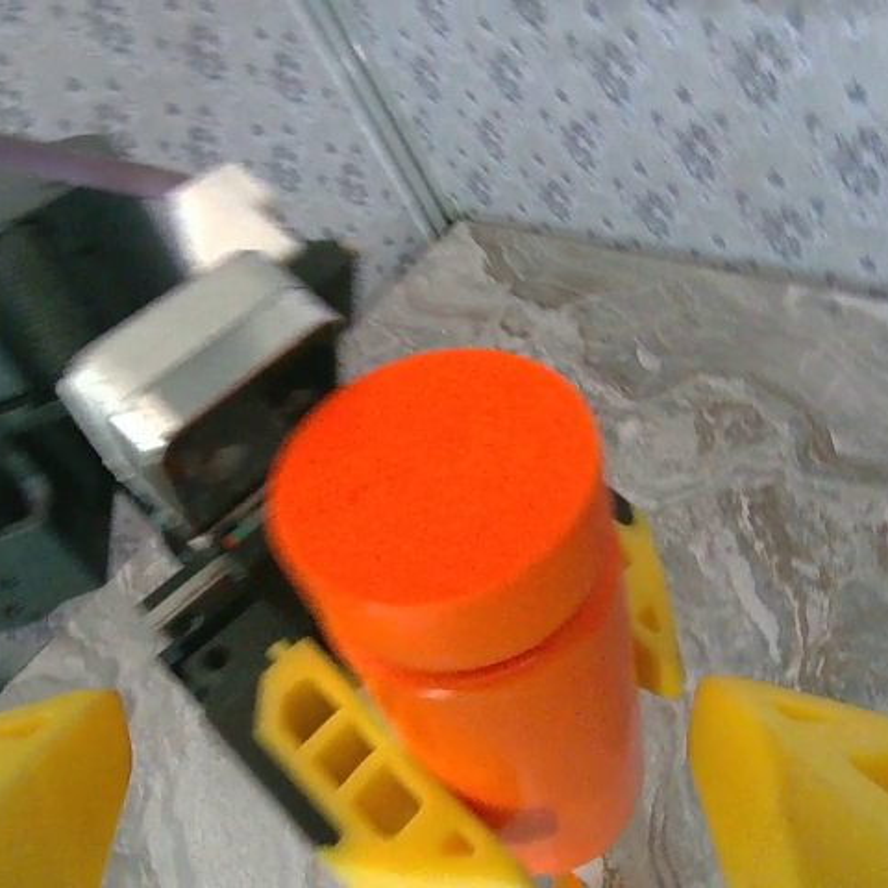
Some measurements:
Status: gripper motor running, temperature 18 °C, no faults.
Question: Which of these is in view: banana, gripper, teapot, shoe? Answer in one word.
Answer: Gripper

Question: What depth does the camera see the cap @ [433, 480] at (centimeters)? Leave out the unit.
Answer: 9.9

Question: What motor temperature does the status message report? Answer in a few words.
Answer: 18 °C

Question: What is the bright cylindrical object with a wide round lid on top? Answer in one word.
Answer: Bottle

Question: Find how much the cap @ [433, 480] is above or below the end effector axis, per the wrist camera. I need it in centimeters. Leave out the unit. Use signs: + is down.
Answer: -2.5

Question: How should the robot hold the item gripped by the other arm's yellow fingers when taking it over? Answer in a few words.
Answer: Grip its sides, keep it upright

